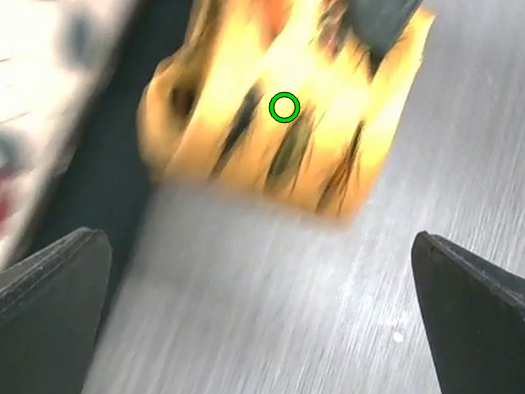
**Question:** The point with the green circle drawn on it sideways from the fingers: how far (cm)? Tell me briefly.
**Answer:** Around 0.7 centimeters to the right.

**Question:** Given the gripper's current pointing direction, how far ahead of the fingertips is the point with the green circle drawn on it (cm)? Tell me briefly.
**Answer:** Approximately 2.4 centimeters.

